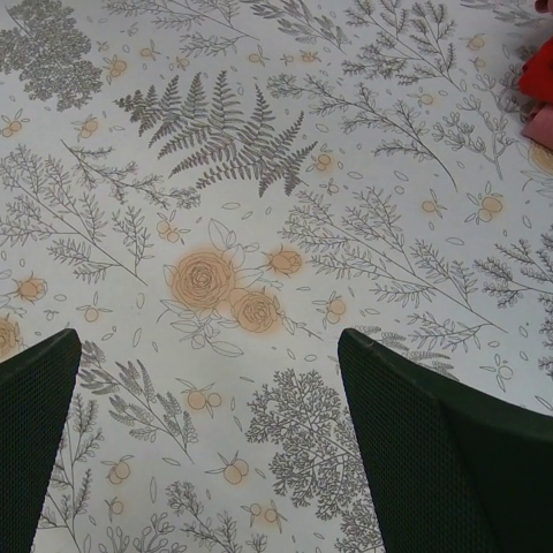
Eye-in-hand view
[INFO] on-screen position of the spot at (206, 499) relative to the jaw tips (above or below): Below.
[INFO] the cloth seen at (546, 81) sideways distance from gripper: Right: 21.9 cm.
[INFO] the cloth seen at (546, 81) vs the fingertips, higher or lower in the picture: Higher.
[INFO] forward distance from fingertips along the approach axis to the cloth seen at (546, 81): 20.8 cm.
